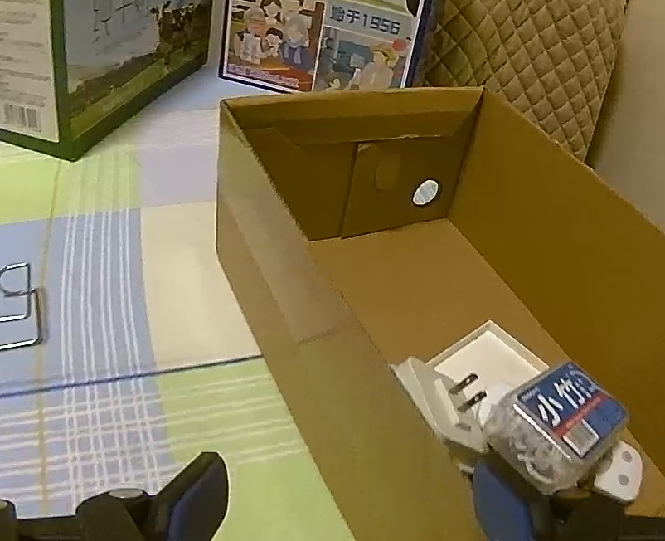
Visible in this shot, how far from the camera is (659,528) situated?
84 mm

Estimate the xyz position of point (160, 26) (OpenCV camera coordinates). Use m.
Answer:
(-0.178, -0.254, 0.589)

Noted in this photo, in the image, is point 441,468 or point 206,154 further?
point 206,154

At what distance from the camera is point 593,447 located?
0.929 feet

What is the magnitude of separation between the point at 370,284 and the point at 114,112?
31.3 centimetres

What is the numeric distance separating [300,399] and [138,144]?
344 mm

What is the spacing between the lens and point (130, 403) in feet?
1.146

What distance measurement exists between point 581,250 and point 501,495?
1.052 feet

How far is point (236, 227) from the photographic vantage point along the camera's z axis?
1.275 ft

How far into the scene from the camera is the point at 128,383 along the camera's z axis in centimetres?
36.0

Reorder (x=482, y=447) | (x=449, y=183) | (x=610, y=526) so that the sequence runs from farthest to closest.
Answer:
(x=449, y=183), (x=482, y=447), (x=610, y=526)

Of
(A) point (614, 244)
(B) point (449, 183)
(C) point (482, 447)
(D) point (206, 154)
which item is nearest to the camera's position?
(C) point (482, 447)

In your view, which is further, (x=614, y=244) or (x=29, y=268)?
(x=29, y=268)

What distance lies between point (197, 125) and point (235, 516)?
0.417 meters

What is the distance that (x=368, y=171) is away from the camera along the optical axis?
0.460 meters

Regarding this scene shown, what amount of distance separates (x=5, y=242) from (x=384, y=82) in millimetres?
409

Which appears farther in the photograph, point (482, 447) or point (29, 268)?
point (29, 268)

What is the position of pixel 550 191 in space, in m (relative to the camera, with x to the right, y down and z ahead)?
(0.153, -0.057, 0.416)

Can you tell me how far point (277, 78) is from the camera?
2.217 feet

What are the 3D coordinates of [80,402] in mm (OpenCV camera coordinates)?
(-152, 77, 342)

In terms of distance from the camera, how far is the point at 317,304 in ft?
0.905

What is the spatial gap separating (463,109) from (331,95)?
0.367 feet

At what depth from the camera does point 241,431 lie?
347 mm
